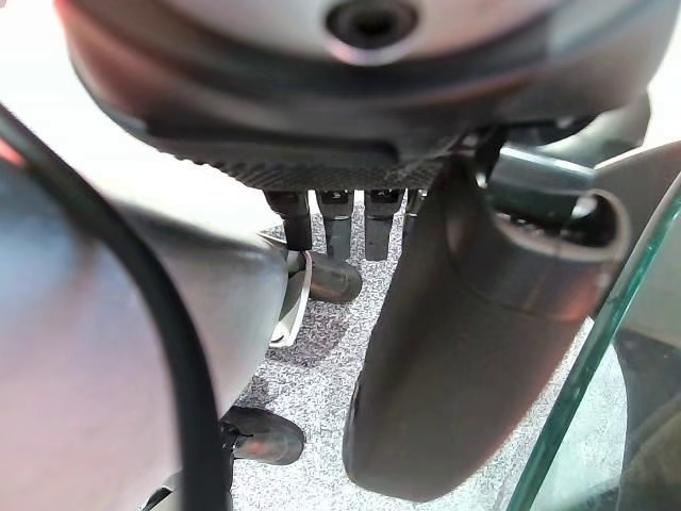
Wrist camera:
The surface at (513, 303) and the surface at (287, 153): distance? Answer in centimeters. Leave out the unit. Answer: 5.4
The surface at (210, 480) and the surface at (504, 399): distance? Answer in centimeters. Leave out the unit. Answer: 6.7
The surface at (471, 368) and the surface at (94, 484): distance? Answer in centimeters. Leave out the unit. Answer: 8.5
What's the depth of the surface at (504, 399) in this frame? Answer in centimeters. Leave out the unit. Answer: 7.9
